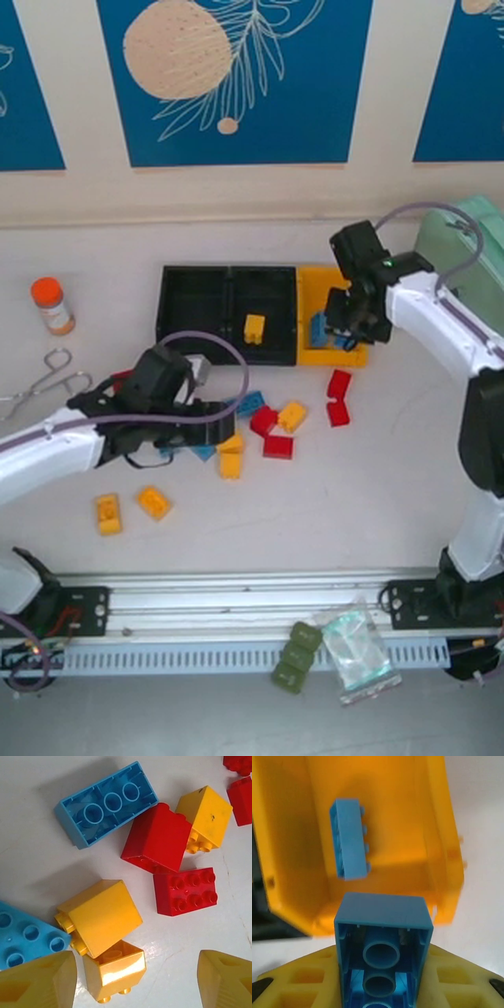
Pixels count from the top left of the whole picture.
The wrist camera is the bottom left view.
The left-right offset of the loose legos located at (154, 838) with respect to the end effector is 1.3 centimeters right.
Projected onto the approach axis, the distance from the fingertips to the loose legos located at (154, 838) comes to 9.0 centimeters.
